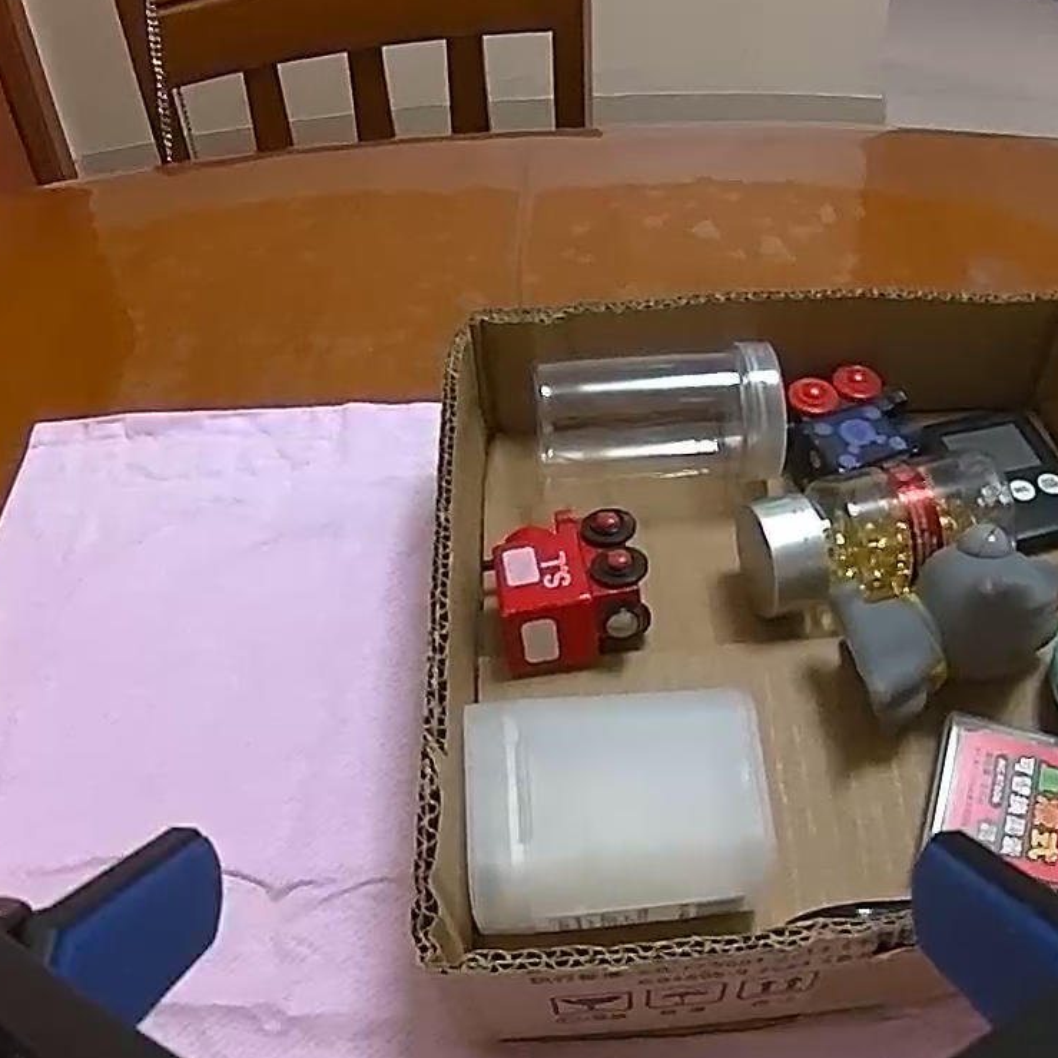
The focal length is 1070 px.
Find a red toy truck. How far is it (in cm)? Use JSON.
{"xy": [567, 584], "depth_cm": 33.7}
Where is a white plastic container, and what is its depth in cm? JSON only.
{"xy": [607, 811], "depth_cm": 28.1}
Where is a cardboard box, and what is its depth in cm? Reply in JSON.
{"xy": [831, 934], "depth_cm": 23.4}
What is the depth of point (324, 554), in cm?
41.1
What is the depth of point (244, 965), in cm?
31.1
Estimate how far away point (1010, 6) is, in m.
2.594
